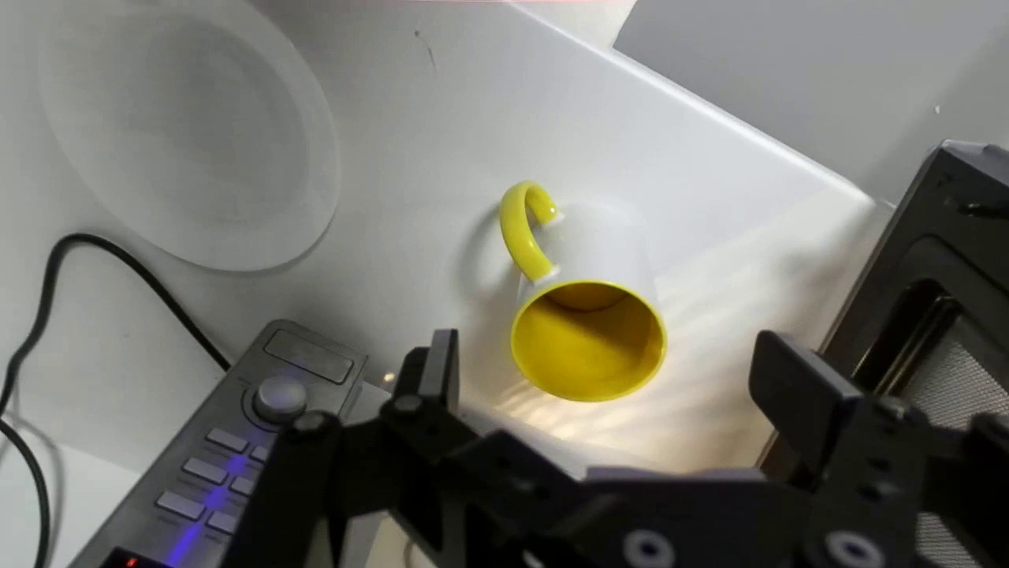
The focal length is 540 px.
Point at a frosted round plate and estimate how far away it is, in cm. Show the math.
Position in the image: (192, 133)
Edges: (54, 136), (336, 136)
Apparent span = 336 - 54 = 282 px
Physical span: about 18.8 cm
Distance from the camera = focal length * physical span / apparent span = 540 * 18.8 / 282 = 36.0 cm
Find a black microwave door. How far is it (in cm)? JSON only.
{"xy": [934, 275], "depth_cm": 27.4}
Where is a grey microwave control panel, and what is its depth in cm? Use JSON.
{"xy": [236, 441], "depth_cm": 31.7}
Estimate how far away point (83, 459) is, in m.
0.552
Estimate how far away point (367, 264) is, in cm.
38.9
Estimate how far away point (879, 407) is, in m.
0.109
